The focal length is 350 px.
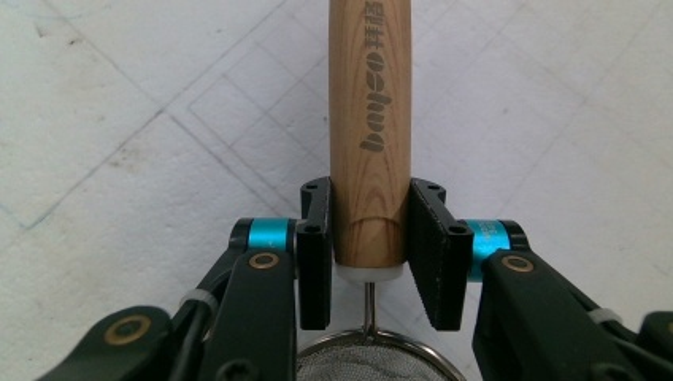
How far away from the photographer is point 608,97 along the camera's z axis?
0.152 m

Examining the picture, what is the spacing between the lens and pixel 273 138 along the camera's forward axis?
139mm

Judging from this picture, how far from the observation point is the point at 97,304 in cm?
12.3

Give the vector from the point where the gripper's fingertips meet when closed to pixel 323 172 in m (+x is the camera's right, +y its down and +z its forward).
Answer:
(-0.015, -0.015, 0.024)

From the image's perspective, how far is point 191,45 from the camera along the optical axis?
145 mm

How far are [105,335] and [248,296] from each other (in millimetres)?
22

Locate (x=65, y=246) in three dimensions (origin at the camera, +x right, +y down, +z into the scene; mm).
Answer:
(-100, 21, 126)

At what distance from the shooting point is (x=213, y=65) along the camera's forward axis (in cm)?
14.4

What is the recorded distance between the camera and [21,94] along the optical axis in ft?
0.448

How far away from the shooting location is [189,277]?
0.126 m

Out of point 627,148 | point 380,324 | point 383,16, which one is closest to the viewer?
point 383,16

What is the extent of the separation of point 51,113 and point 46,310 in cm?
7.5

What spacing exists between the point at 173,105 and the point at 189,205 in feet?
0.138

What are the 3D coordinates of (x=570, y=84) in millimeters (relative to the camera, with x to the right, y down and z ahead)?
(104, -47, 153)

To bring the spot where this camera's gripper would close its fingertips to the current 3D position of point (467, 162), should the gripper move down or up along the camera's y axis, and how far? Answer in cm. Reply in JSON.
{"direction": "up", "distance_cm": 1.9}

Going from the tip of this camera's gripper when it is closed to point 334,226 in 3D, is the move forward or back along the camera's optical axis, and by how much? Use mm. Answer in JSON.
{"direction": "back", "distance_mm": 24}

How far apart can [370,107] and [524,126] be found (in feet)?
0.316

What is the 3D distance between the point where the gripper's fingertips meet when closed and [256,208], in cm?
4.5

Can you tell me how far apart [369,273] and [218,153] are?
0.272 ft

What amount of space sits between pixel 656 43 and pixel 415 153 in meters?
0.129

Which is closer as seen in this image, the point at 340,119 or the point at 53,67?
the point at 340,119

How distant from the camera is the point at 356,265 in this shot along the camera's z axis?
0.086 metres

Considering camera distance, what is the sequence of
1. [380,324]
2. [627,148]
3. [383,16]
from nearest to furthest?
1. [383,16]
2. [380,324]
3. [627,148]

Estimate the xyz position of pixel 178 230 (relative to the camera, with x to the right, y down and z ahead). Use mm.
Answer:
(-60, 15, 129)

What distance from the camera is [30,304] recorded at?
121 mm

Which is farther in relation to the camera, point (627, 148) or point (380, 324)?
point (627, 148)

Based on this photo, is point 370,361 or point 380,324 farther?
point 380,324
